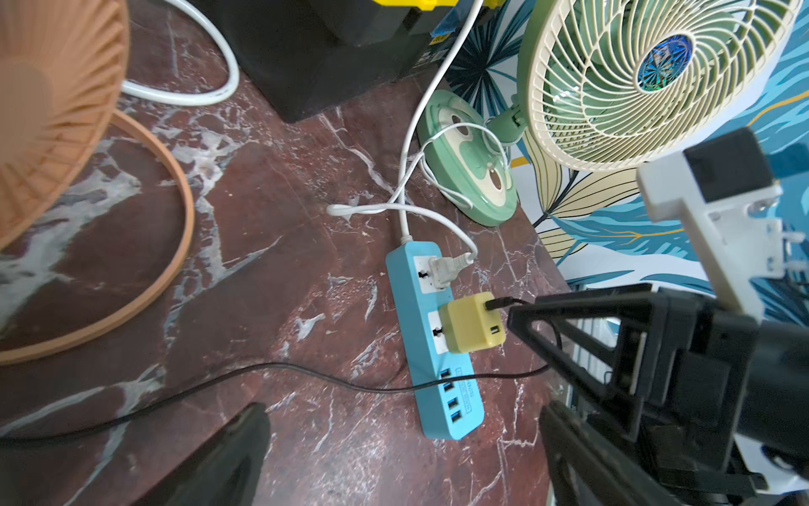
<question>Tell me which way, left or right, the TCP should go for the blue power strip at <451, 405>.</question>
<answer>It's right for the blue power strip.</answer>
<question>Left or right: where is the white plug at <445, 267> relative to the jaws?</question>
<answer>That's right.</answer>
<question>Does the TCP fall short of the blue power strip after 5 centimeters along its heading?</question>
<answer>Yes</answer>
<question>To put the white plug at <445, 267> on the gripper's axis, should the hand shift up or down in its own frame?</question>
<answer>To aim directly at the white plug at <445, 267>, the end effector must shift, in its own frame, down.</answer>
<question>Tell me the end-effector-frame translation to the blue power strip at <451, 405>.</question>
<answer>Move the gripper 4.0 centimeters to the right, 12.6 centimeters down and 9.5 centimeters forward.</answer>
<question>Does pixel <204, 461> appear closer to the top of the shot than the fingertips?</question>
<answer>No.</answer>
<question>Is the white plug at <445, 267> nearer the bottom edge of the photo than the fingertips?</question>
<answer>No.</answer>
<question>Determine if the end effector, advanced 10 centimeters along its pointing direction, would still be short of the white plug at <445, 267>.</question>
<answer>Yes</answer>
